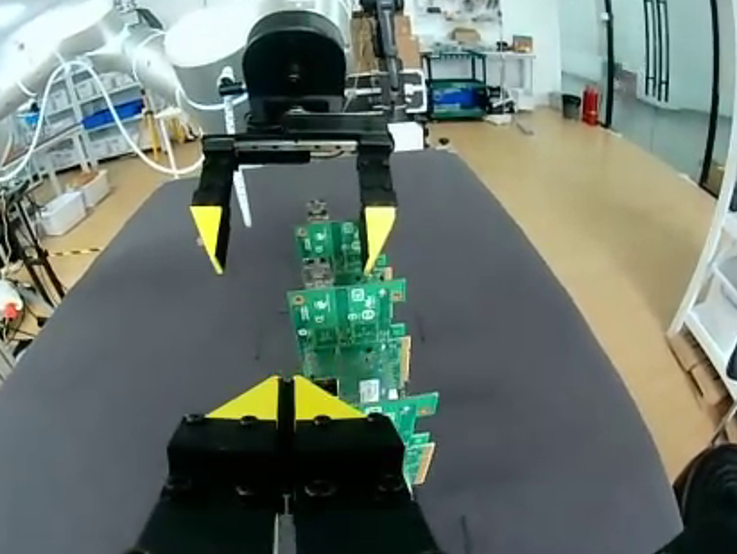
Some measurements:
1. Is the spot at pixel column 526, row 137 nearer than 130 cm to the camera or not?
no
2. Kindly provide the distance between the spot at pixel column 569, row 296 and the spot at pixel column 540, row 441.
19 cm
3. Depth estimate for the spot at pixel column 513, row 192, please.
225 cm
